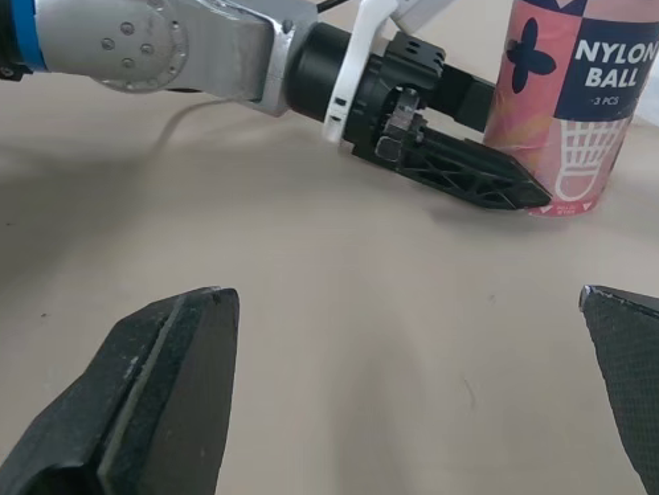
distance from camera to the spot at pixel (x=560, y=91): 8 inches.
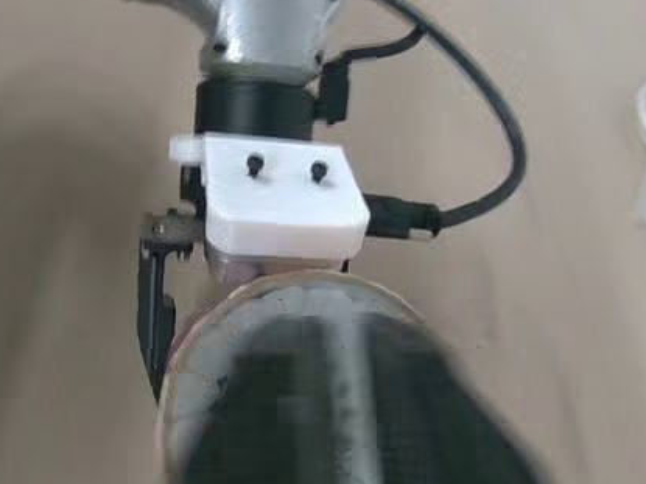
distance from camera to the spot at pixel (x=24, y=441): 9 inches.
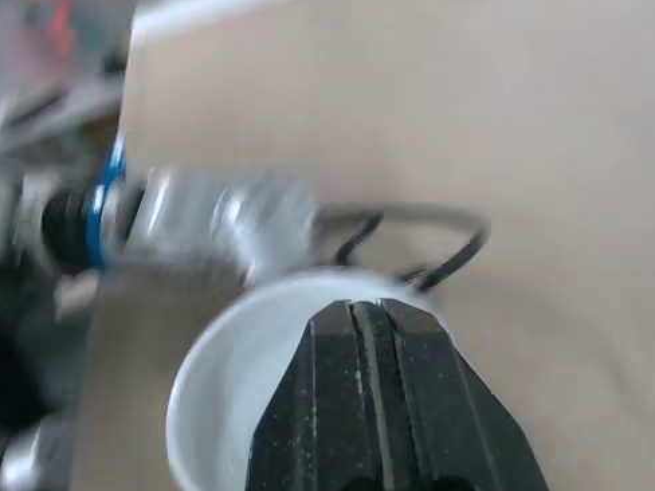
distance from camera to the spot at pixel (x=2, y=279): 13 inches.
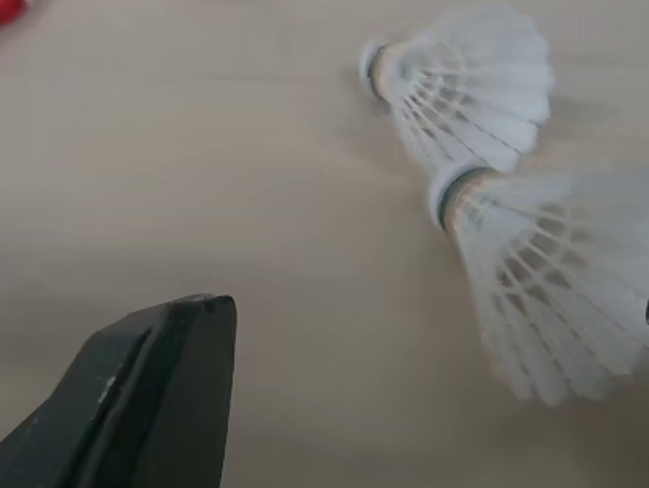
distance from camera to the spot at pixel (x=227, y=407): 4 inches.
